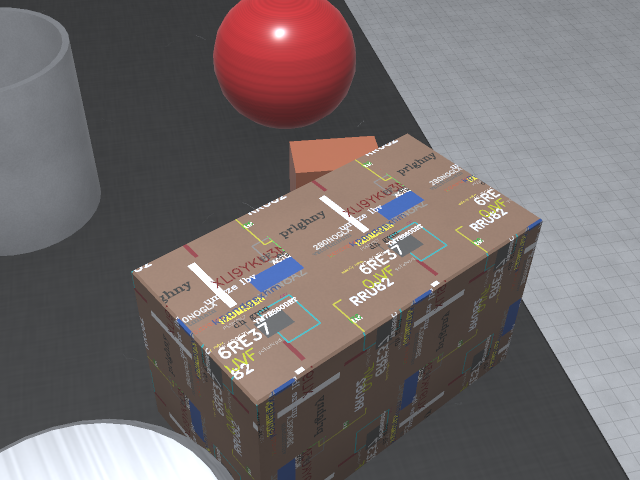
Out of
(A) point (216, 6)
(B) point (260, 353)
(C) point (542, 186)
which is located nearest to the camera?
(B) point (260, 353)

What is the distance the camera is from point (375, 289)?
0.261 m

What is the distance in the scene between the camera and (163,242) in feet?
1.287

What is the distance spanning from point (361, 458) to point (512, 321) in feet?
0.272

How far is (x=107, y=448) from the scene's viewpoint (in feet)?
0.588

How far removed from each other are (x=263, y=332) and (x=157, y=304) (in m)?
0.038

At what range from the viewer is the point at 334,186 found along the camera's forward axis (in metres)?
0.300

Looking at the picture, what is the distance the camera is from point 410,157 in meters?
0.315

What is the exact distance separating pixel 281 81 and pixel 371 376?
0.664 feet

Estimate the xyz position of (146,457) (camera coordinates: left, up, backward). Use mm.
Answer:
(38, -48, -178)

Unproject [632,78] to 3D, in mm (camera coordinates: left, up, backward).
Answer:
(-795, 411, -2046)

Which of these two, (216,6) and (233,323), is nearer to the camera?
(233,323)

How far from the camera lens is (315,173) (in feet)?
1.274

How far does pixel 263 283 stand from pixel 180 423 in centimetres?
7.4

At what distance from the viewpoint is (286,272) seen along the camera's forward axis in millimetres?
266

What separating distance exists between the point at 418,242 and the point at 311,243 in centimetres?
3.7

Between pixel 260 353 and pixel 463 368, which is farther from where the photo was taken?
pixel 463 368

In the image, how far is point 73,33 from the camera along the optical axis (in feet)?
1.791

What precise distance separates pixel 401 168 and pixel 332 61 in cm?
13.5

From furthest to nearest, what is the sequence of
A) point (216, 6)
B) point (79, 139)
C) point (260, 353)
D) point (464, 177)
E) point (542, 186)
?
point (542, 186), point (216, 6), point (79, 139), point (464, 177), point (260, 353)

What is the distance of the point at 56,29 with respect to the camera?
1.221 ft

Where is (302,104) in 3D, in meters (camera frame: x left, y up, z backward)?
(0.009, 0.072, -0.429)

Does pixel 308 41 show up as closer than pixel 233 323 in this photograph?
No
